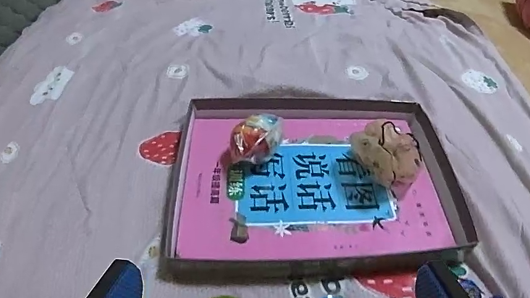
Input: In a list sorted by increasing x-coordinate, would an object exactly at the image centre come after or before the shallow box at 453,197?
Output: Before.
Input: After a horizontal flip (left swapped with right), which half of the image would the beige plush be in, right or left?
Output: Left.
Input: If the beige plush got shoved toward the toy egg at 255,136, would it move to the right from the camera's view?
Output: No.
